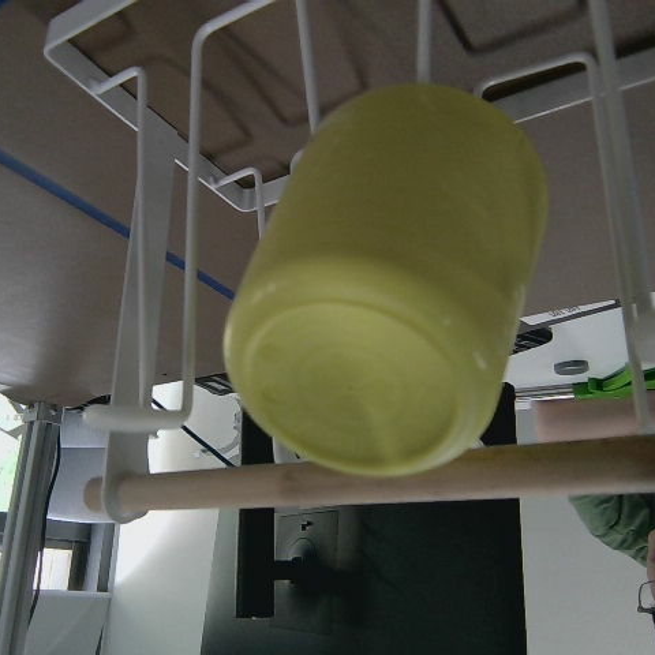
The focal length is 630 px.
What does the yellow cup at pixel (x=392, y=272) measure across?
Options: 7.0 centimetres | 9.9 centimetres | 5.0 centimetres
5.0 centimetres

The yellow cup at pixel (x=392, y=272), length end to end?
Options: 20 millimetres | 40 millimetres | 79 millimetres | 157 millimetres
79 millimetres

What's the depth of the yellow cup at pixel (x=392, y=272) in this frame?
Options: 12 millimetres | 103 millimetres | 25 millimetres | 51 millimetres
103 millimetres

